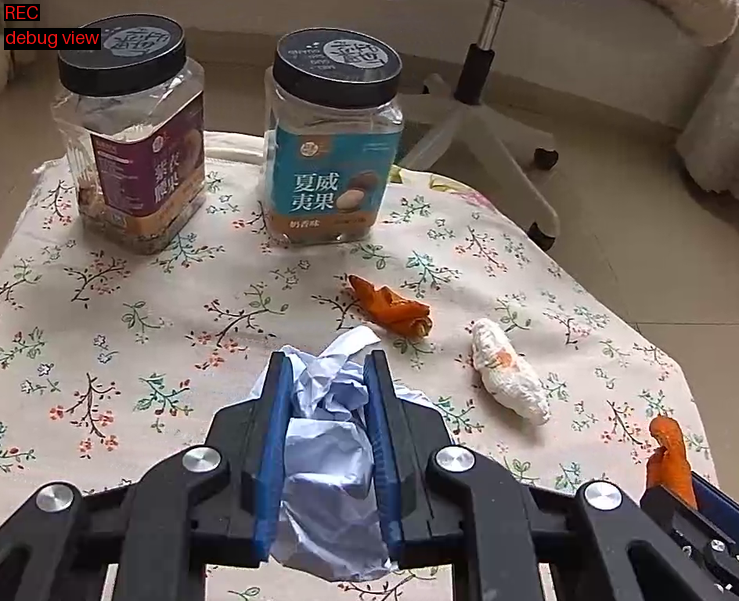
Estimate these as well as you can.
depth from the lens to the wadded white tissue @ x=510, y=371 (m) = 0.34
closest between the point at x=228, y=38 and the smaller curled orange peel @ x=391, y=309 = smaller curled orange peel @ x=391, y=309
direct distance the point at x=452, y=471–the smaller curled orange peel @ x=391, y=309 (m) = 0.28
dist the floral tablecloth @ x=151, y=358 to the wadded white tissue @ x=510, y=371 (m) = 0.25
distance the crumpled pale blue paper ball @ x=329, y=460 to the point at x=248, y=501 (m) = 0.03
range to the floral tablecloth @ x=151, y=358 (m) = 0.31
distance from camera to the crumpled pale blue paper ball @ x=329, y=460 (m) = 0.10
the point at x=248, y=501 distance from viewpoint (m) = 0.07
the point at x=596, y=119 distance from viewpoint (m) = 1.31
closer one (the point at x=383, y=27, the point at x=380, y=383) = point at x=380, y=383
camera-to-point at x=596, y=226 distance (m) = 0.99
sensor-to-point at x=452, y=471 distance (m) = 0.08
